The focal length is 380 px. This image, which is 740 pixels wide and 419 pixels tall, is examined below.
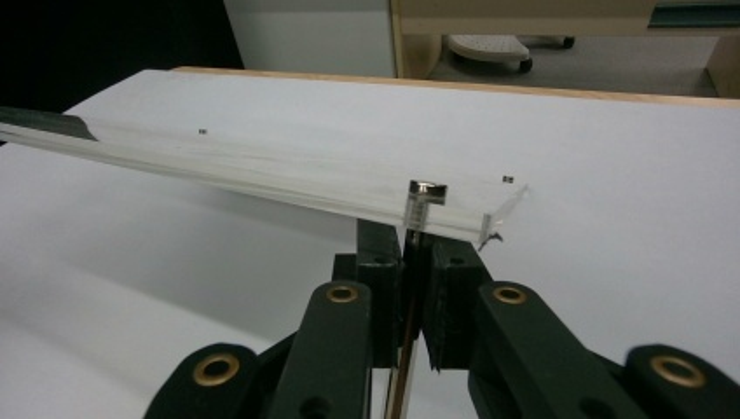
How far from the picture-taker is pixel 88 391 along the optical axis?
0.668ft

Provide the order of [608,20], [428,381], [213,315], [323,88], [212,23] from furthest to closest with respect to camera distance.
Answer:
[212,23] > [608,20] > [323,88] > [213,315] > [428,381]

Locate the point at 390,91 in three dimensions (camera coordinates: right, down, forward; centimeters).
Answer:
(2.4, -13.4, 42.5)

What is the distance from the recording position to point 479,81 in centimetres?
163.6

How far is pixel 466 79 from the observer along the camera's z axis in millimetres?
1664

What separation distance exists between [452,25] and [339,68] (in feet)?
1.539

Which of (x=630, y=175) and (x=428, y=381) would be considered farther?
(x=630, y=175)

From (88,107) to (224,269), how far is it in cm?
42.5

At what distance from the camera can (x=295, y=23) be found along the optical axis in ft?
4.687

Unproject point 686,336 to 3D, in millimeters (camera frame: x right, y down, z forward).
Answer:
(157, 62, 186)

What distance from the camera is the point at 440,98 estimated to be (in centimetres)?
39.8

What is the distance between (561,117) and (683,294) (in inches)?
7.54

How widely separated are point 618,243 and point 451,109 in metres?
0.204

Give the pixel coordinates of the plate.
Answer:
(262, 170)

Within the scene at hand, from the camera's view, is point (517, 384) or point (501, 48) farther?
point (501, 48)

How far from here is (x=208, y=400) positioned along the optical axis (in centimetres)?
5.0

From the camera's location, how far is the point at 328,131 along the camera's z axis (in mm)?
378

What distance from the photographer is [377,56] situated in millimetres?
1442
